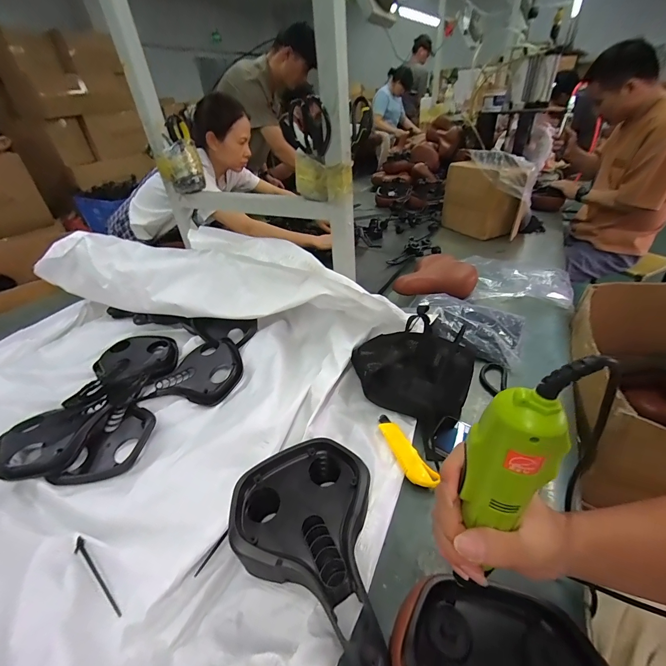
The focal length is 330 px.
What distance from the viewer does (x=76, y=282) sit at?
0.86m

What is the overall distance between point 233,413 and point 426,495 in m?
0.35

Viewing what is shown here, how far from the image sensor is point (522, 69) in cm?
174.5

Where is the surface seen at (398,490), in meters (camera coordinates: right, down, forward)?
(0.098, 0.236, 0.490)

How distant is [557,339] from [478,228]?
785mm

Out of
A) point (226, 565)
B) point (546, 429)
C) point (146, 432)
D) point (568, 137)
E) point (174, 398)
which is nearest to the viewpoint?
point (546, 429)

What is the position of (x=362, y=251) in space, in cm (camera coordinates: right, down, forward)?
(10.9, -29.9, 120.0)

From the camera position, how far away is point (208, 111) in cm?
106.0

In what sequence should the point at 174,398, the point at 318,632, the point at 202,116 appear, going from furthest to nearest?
the point at 202,116
the point at 174,398
the point at 318,632

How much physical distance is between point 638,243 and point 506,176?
712 millimetres

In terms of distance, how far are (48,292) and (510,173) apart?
5.574ft

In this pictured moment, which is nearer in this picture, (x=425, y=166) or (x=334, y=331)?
(x=334, y=331)

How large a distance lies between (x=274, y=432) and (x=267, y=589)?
204 mm

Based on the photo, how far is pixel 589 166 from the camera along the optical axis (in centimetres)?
164.7

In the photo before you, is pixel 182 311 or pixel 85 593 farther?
pixel 182 311

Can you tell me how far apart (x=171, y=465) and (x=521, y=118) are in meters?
2.49

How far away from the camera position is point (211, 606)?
1.271 feet

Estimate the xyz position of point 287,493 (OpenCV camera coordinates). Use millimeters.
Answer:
(-60, 211, 428)

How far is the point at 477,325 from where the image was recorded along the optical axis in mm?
740

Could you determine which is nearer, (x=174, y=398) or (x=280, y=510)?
(x=280, y=510)

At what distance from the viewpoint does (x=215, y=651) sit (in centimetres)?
34.8

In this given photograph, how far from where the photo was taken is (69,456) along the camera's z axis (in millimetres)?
529

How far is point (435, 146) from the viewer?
2.00 meters
